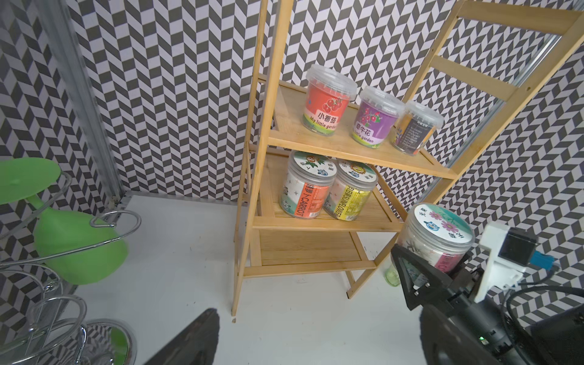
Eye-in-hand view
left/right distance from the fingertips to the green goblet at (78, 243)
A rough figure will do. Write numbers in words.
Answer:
left: thirty-two centimetres
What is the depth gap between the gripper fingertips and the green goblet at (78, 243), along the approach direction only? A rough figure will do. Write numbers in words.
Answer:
sixteen centimetres
